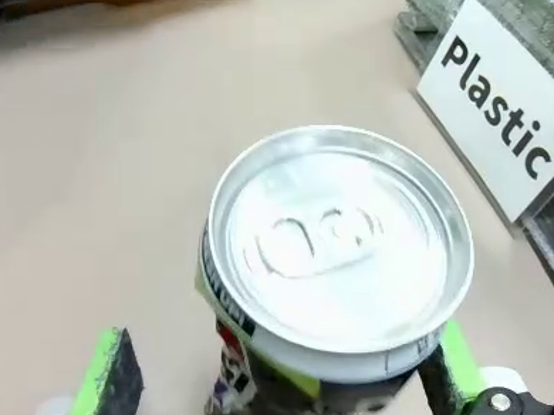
Prompt: Depth of the point at (321, 365) from the viewer? Give it in m. No need to be exact. Tell me briefly.
Response: Roughly 0.09 m from the viewpoint.

Prompt: Checking: how far is the upright black-and-silver can located at (333, 272) from my camera right now? Give it in m. No need to be exact. Tell me briefly.
Response: The camera is 0.10 m from the upright black-and-silver can located at (333, 272).

Prompt: Depth reading at the point at (335, 50)? Give it in m. No need to be exact. Tell me briefly.
Response: Close to 0.34 m.

Prompt: I'd like the distance from the camera to the point at (34, 310). Give it in m. No need to be exact. Tell me briefly.
Response: 0.22 m.

